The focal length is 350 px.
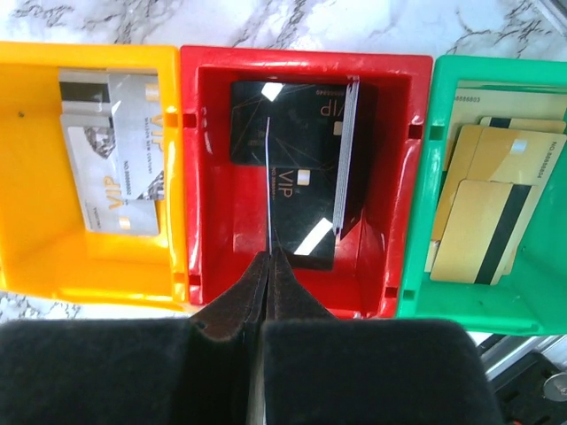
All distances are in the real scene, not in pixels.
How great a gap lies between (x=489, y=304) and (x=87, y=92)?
1.051 feet

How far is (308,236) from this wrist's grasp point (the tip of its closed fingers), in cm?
12.2

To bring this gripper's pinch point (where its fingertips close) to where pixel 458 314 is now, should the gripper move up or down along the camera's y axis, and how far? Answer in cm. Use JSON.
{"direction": "down", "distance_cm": 5.0}

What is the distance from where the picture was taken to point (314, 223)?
265 millimetres

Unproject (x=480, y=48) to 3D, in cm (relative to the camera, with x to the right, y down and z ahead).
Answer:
(12.8, -10.9, 22.6)

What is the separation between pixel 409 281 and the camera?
19.2cm

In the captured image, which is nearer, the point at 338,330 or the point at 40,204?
the point at 338,330

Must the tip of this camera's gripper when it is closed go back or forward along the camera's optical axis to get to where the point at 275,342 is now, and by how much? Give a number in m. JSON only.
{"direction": "back", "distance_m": 0.116}

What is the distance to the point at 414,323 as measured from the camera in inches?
1.33

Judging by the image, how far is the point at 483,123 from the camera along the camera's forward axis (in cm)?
22.3

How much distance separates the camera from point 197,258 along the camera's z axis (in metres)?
0.198

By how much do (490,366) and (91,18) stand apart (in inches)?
16.52

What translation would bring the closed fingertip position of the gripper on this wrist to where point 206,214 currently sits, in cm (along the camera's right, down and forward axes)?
(-3.9, -1.9, 4.9)

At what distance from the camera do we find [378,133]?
21.2 cm

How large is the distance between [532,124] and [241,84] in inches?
7.46

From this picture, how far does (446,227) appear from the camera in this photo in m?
0.255

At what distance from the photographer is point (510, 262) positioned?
0.877ft

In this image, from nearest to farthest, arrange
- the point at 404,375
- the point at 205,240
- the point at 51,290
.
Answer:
1. the point at 404,375
2. the point at 205,240
3. the point at 51,290

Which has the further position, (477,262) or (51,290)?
(477,262)

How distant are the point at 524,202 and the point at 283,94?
0.183 metres

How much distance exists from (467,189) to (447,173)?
0.019 m

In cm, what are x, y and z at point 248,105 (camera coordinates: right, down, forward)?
(-2.5, -7.1, 22.8)

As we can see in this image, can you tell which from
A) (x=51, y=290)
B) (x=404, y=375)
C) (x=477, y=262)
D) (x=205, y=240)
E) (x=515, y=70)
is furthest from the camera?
(x=477, y=262)

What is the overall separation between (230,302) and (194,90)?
0.390 feet

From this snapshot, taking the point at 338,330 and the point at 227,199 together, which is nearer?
the point at 338,330

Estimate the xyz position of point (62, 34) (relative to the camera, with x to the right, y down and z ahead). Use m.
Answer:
(-0.155, -0.125, 0.239)

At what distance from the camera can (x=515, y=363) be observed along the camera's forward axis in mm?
302
